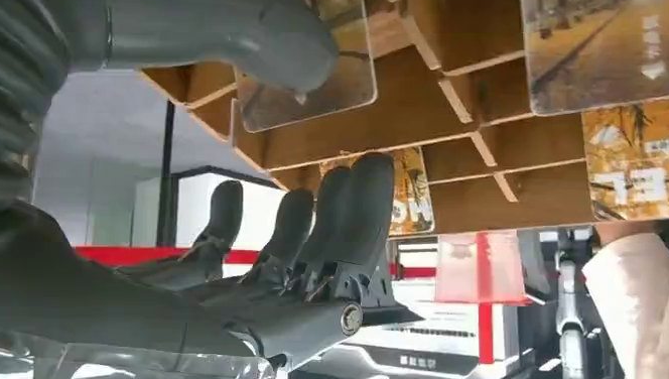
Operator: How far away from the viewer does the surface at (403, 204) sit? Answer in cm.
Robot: It's 19.3cm away.
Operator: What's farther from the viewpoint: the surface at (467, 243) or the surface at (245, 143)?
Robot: I'd go with the surface at (467, 243).
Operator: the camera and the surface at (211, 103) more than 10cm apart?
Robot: Yep
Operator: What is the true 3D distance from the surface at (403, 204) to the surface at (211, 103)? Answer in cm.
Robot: approx 9.6cm
